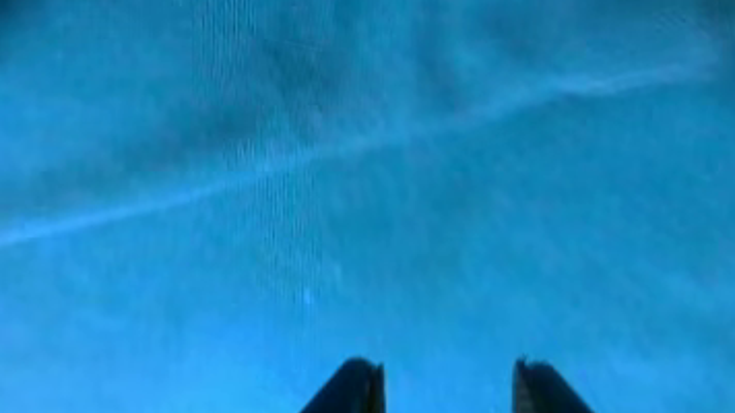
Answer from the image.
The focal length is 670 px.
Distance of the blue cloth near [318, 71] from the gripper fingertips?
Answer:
Approximately 3.0 inches.
